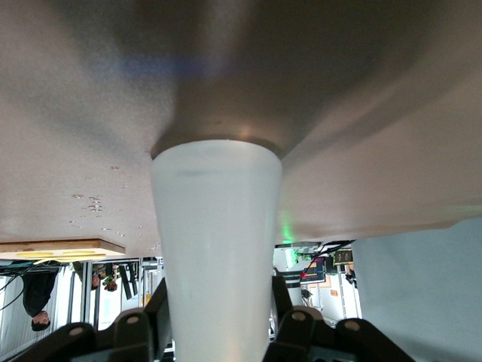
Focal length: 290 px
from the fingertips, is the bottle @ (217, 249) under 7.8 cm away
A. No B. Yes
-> B. Yes
